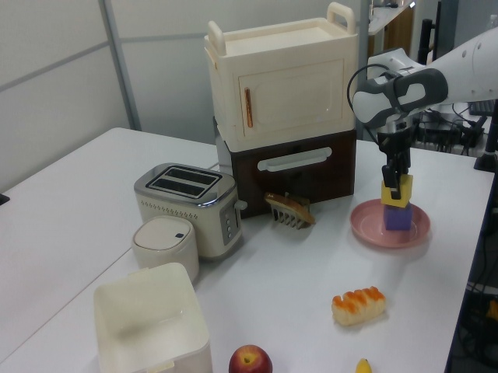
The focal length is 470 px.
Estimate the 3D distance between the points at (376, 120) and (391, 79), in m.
0.09
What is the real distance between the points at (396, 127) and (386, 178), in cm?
12.5
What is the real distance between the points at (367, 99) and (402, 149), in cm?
22.0
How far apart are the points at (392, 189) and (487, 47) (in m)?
0.50
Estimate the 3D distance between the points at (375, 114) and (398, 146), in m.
0.19
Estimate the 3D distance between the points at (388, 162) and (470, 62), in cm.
40.6
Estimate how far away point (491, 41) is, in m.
0.70
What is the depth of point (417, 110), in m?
0.98
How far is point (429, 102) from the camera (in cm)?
81.4
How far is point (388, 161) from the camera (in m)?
1.12
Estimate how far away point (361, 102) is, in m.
0.96
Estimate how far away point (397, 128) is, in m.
1.08
